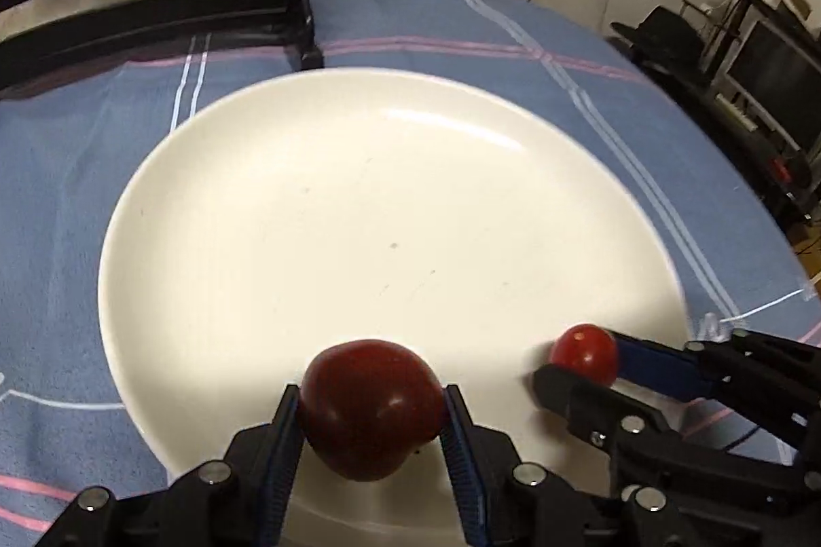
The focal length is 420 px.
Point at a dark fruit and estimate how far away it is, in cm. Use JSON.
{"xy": [371, 401], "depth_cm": 9.7}
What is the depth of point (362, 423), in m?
0.096
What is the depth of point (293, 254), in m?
0.177
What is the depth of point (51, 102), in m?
0.230
